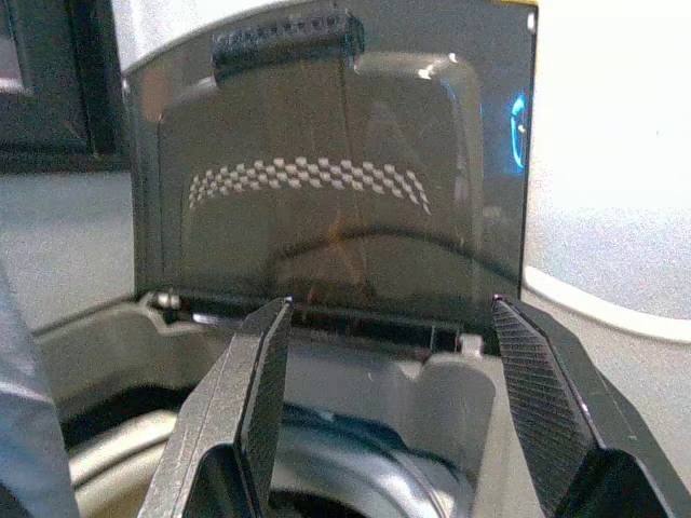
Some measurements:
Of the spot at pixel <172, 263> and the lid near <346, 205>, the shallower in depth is the lid near <346, 205>.
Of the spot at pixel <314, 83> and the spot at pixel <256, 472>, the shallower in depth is the spot at pixel <256, 472>.
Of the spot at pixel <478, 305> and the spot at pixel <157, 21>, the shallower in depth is the spot at pixel <478, 305>.
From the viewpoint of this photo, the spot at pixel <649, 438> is 67 millimeters away.
